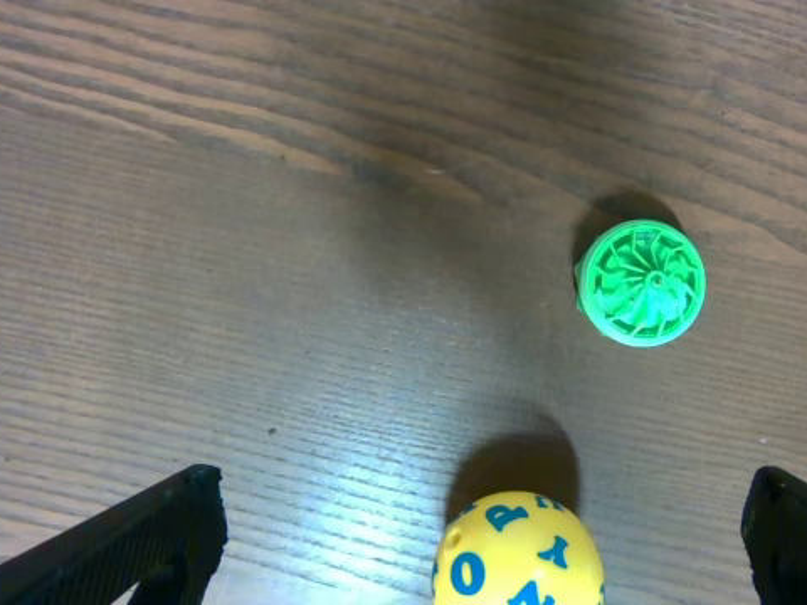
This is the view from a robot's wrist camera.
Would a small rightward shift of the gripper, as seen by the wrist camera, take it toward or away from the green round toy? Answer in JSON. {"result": "toward"}
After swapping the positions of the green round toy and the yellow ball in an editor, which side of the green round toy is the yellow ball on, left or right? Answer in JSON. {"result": "right"}
